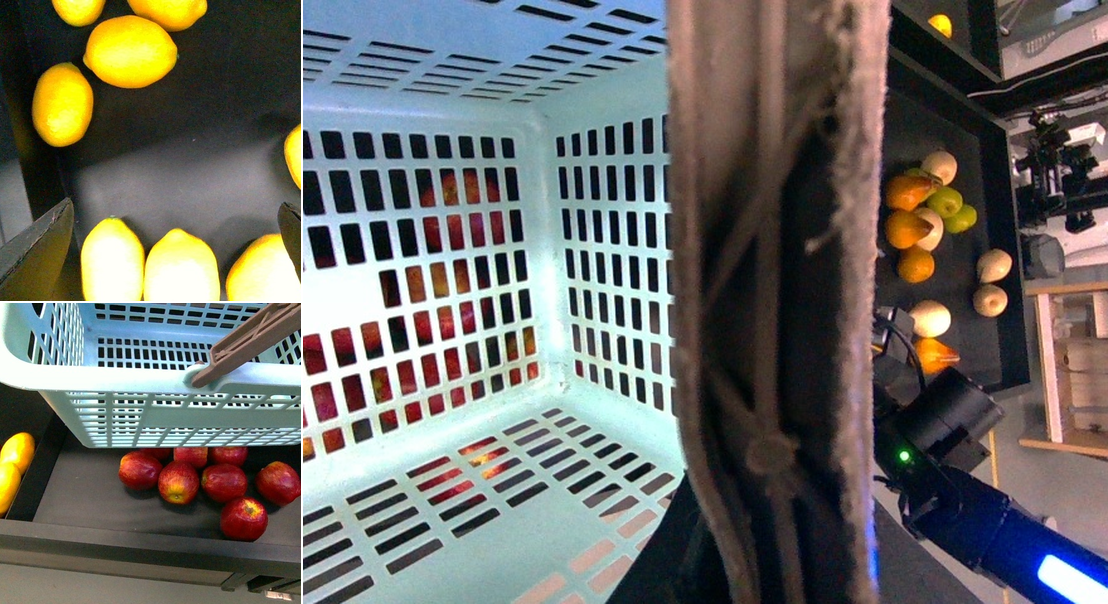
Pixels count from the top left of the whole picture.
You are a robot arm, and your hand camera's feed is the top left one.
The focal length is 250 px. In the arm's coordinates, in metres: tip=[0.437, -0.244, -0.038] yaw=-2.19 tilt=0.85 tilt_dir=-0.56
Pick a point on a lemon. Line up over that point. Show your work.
Lemon: pixel (181, 266)
Going straight down, the gripper lands at: (172, 225)
Error right in the image ~ 0.005 m
Error up in the image ~ -0.032 m
Image right, in the arm's axes = (cos(yaw), sin(yaw)) = (cos(-2.19), sin(-2.19)) = (-0.580, -0.814)
Image up, in the arm's axes = (-sin(yaw), cos(yaw)) = (0.814, -0.580)
Move = error right * image right + error up * image up = 0.005 * (-0.580, -0.814) + (-0.032) * (0.814, -0.580) = (-0.029, 0.014) m
Goal = tip + move = (0.437, -0.244) + (-0.029, 0.014) = (0.408, -0.230) m
Length of the move = sqrt((-0.029)**2 + 0.014**2) = 0.032 m
Lined up to begin with (within 0.02 m)? 0.032 >= 0.02, so no
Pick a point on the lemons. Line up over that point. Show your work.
Lemons: pixel (130, 51)
Going straight down, the gripper lands at: (172, 225)
Error right in the image ~ -0.037 m
Error up in the image ~ 0.145 m
Image right, in the arm's axes = (cos(yaw), sin(yaw)) = (cos(-2.19), sin(-2.19)) = (-0.580, -0.814)
Image up, in the arm's axes = (-sin(yaw), cos(yaw)) = (0.814, -0.580)
Move = error right * image right + error up * image up = -0.037 * (-0.580, -0.814) + 0.145 * (0.814, -0.580) = (0.139, -0.054) m
Goal = tip + move = (0.437, -0.244) + (0.139, -0.054) = (0.576, -0.298) m
Length of the move = sqrt(0.139**2 + (-0.054)**2) = 0.149 m
Lined up to begin with (within 0.02 m)? 0.149 >= 0.02, so no
